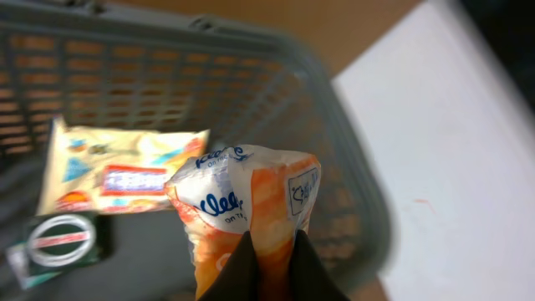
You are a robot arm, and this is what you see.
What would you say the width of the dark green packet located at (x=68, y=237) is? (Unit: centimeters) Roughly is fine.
Approximately 7 cm.
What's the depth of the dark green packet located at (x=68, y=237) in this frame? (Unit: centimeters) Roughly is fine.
The dark green packet located at (x=68, y=237) sits about 31 cm away.
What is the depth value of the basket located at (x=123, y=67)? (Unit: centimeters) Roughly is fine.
Close to 28 cm.
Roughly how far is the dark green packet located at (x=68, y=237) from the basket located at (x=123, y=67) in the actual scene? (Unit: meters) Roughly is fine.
~0.21 m
